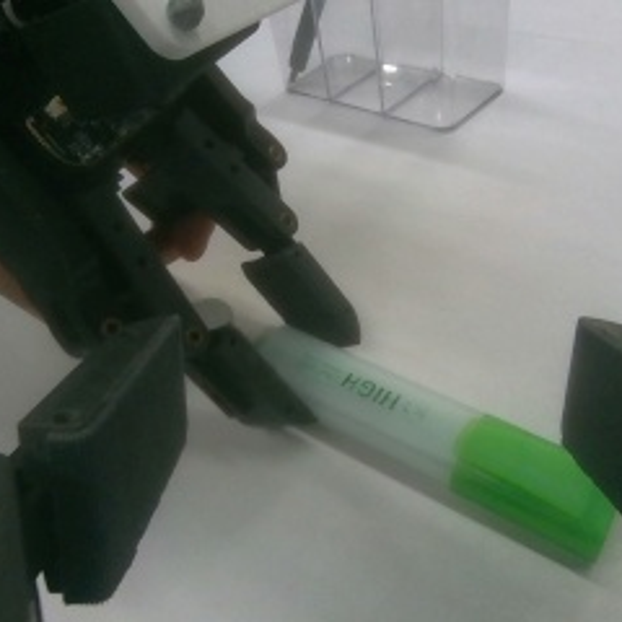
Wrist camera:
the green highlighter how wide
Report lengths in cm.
2.3
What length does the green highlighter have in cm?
11.5
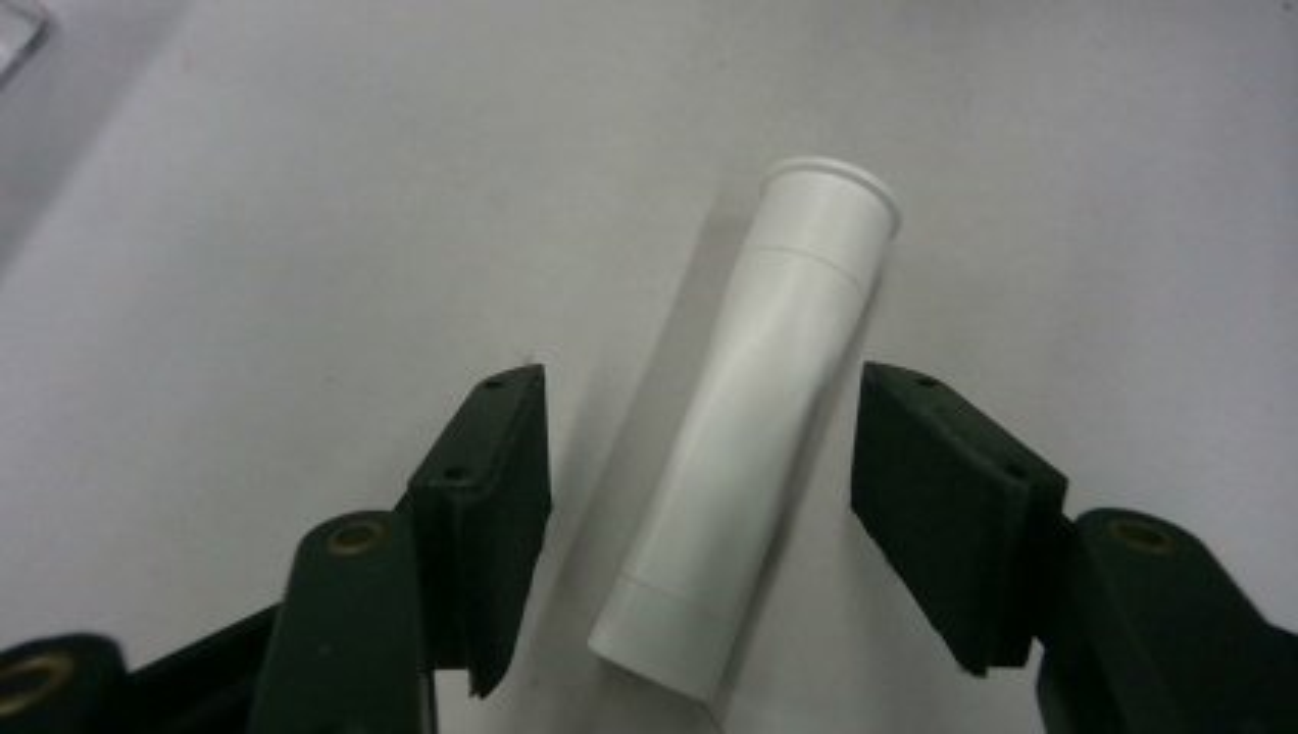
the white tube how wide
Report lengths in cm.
1.8
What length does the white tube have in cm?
8.7
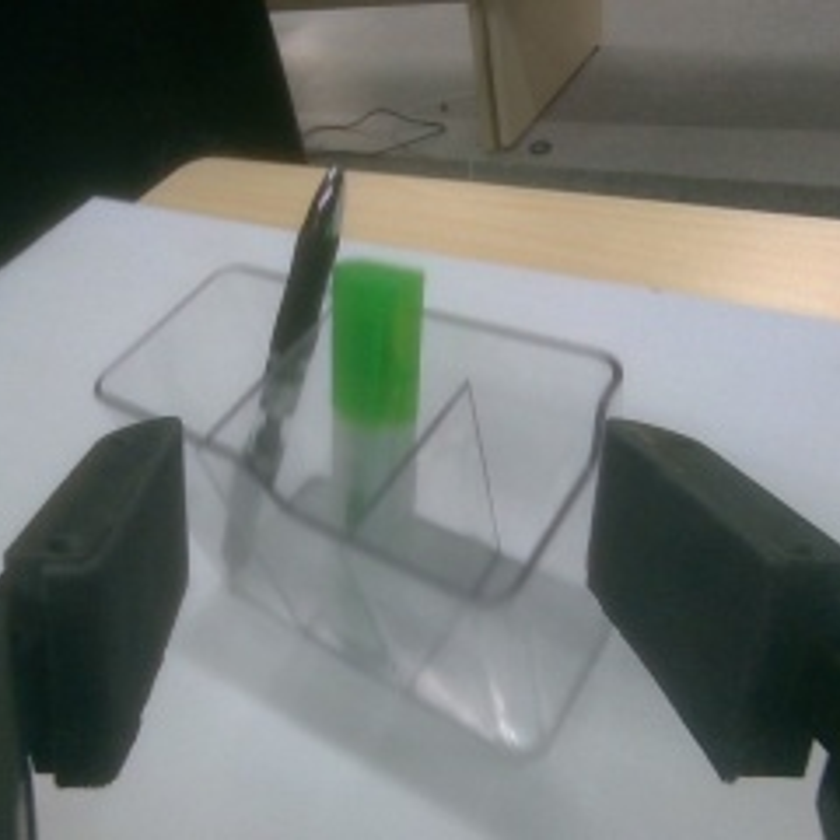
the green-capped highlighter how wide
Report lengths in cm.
2.2
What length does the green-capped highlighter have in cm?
6.4
